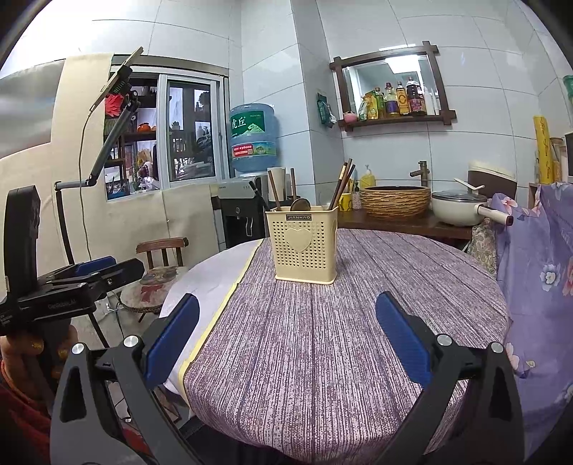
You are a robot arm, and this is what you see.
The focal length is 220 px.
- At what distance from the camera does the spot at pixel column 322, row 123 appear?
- Approximately 114.4 centimeters.
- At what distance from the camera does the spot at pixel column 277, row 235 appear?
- Approximately 45.8 centimeters.
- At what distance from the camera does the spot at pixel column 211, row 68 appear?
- Approximately 107.5 centimeters.
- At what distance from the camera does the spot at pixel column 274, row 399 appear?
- Approximately 18.6 centimeters.
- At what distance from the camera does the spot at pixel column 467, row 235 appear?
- Approximately 66.4 centimeters.
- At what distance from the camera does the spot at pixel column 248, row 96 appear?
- Approximately 128.3 centimeters.
